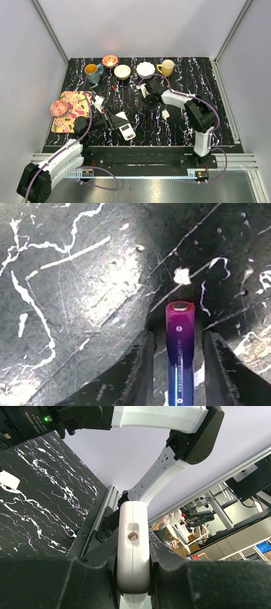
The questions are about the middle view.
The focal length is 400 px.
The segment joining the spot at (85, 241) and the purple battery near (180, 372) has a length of 5.9 cm.
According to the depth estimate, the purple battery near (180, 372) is 14.8 cm from the camera.
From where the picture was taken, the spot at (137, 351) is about 12.1 cm away.
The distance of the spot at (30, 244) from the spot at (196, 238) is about 5.9 cm.
